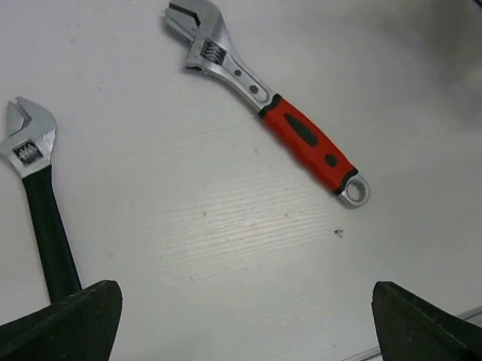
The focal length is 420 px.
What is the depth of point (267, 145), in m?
0.390
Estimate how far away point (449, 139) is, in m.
0.453
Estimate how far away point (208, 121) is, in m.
0.376
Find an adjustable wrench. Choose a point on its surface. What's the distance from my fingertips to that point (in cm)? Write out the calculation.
Where the fingertips would meet: pixel (245, 290), depth ≈ 14.9 cm
Adjustable wrench: pixel (192, 18), depth ≈ 37.0 cm
Ahead = object depth − fingertip depth = 37.0 − 14.9 = 22.1 cm
Right of the fingertips ≈ -5.5 cm
Down from the fingertips ≈ -21.5 cm
Distance = √(ahead² + right² + down²) = √(22.1² + (-5.5)² + (-21.5)²) = 31.3 cm
